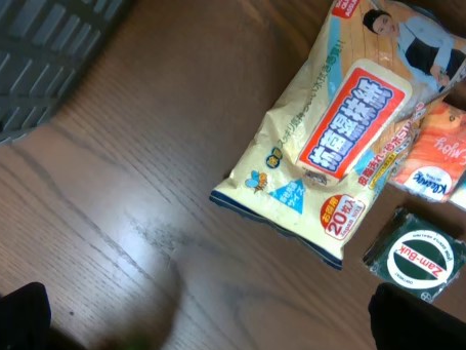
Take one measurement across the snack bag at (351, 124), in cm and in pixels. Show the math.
Real span ≈ 10.5 cm
Edges: (290, 85), (400, 156)
Span in pixels = √((400 − 290)² + (156 − 85)²) = 131 px
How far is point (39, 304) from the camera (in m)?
0.095
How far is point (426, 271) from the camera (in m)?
0.288
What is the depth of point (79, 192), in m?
0.333
